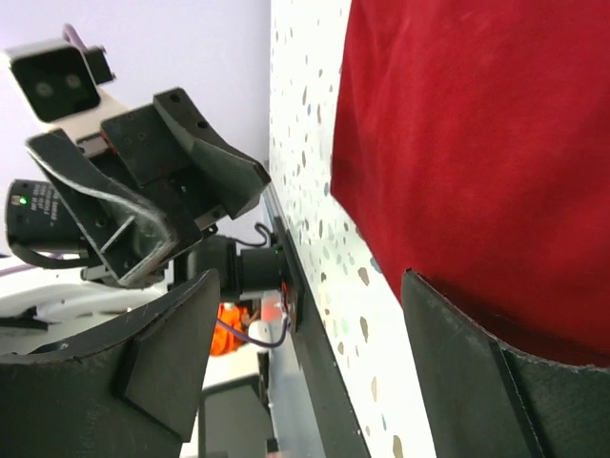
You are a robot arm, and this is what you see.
the red cloth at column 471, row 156 horizontal side vs hand: Right
the red cloth depth along approach from the gripper tips: 0.9 cm
